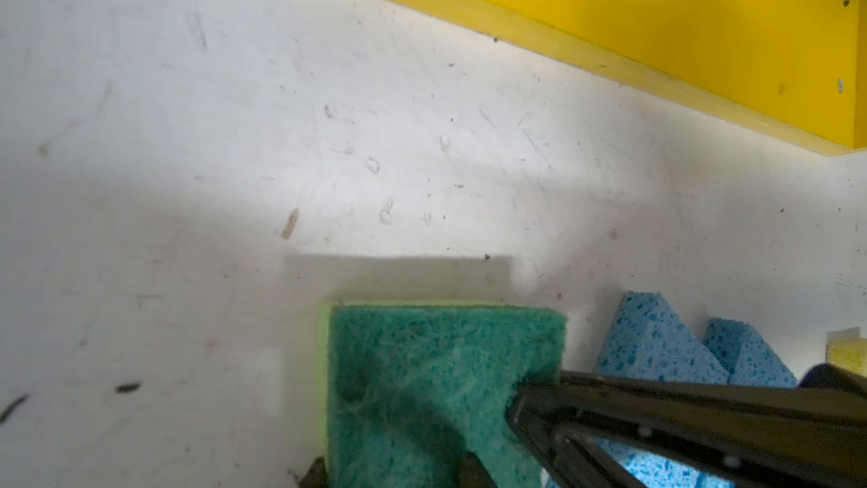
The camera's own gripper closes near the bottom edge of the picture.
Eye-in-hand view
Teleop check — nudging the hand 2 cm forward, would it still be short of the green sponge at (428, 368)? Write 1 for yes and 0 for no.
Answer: 0
